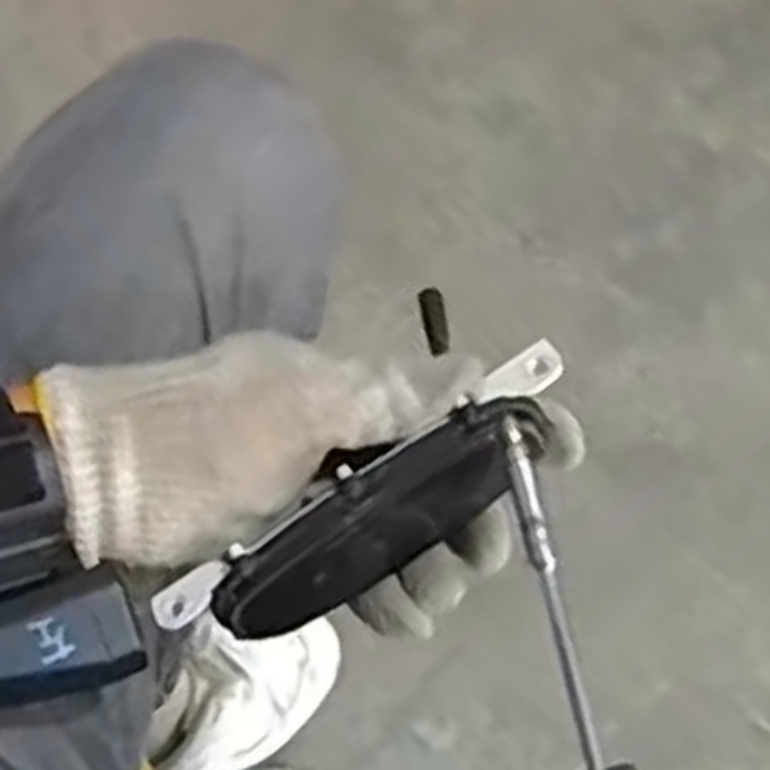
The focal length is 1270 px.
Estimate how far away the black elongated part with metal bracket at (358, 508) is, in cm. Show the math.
Edge pixels: (167, 629), (564, 365)
Physical size ~ 16.3 cm
Size in pixels = sqrt((564 - 167)**2 + (629 - 365)**2) = 477 px
Distance from the camera = focal length * physical size / size in pixels = 1270 * 16.3 / 477 = 43.4 cm
